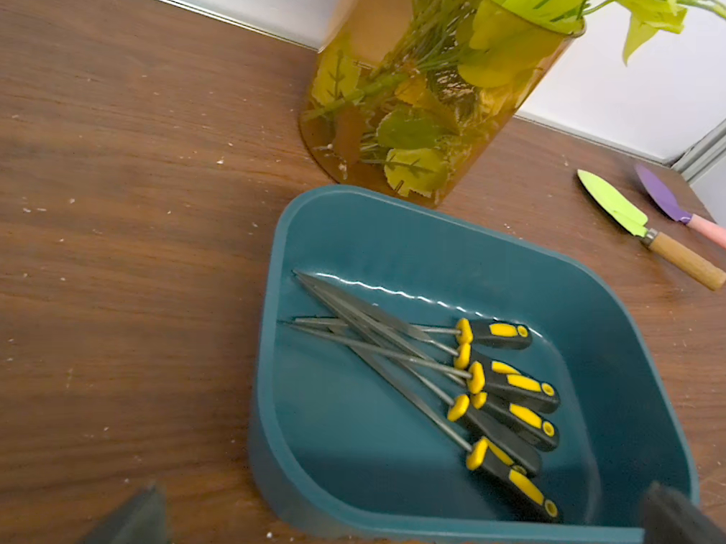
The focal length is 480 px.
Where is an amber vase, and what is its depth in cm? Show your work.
Location: (432, 63)
Endpoints: (332, 25), (496, 135)
Apparent span = √((496 - 332)² + (135 - 25)²) = 197 px
Physical span ≈ 14.1 cm
Distance = focal length × physical span / apparent span = 480 × 14.1 / 197 = 34.4 cm
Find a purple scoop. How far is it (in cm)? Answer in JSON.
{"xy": [648, 177], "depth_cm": 66.8}
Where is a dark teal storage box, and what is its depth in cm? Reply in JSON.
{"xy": [356, 467], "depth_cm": 24.7}
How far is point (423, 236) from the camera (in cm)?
29.7
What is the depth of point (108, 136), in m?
0.298
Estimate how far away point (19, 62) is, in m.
0.302
